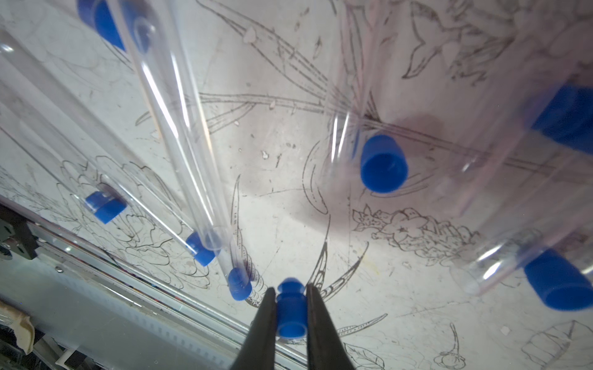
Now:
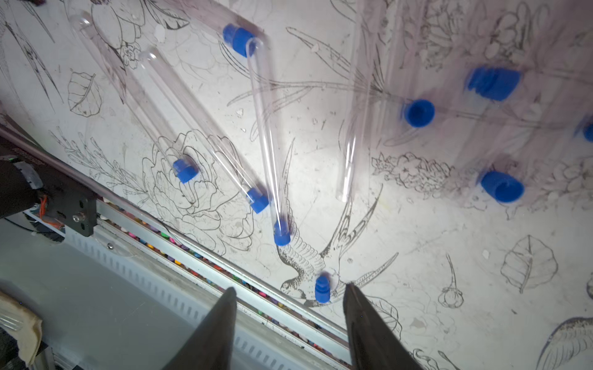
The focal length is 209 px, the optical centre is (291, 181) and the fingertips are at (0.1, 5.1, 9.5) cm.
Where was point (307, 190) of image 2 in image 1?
[266, 238]
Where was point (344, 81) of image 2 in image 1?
[306, 97]
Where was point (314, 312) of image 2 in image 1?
[290, 347]
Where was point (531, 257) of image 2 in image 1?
[569, 341]
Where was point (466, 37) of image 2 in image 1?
[547, 17]
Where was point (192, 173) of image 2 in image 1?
[117, 209]
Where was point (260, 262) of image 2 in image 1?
[224, 301]
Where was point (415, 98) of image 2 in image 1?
[427, 131]
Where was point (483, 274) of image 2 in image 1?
[497, 347]
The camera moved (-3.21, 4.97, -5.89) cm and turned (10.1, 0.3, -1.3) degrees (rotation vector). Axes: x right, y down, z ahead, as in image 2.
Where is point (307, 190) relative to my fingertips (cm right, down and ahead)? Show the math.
Same point in image 1: (266, 238)
Lens distortion: small
Corrected for the turn = (266, 238) rotated by (-10.1, -0.3, 1.3) degrees = (261, 279)
Disparity in y = 279 - 190 = 89 px
Pixels from centre = 279 - 181 = 98 px
Depth = (focal length * move down - pixels from centre * move ahead) / disparity = (209 * 4.97 - 98 * (-5.89)) / 89 = (1038.73 - (-577.22)) / 89 = 1615.95 / 89 = 18.2 cm
Right of the camera = (x - centre x) * depth / focal length = (307 - 291) * 18.2 / 209 = 1.4 cm
Down from the camera = (y - centre y) * depth / focal length = (190 - 181) * 18.2 / 209 = 0.8 cm
Offset = (right, down, depth) - fingertips = (1.4, 0.8, 18.2) - (0.1, 5.1, 9.5) = (1.3, -4.3, 8.7) cm
Between the fingers? no
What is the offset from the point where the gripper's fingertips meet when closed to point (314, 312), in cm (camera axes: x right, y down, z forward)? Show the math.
Same point in image 1: (290, 347)
Lens distortion: small
Corrected for the turn = (290, 347) rotated by (-10.1, -0.3, 1.3) degrees = (284, 418)
Disparity in y = 418 - 312 = 106 px
Pixels from centre = 418 - 181 = 237 px
Depth = (focal length * move down - pixels from centre * move ahead) / disparity = (209 * 4.97 - 237 * (-5.89)) / 106 = (1038.73 - (-1395.93)) / 106 = 2434.66 / 106 = 23.0 cm
Right of the camera ~ 2.6 cm
Down from the camera ~ 13.5 cm
Offset = (right, down, depth) - fingertips = (2.6, 13.5, 23.0) - (0.1, 5.1, 9.5) = (2.5, 8.4, 13.5) cm
Between the fingers? no
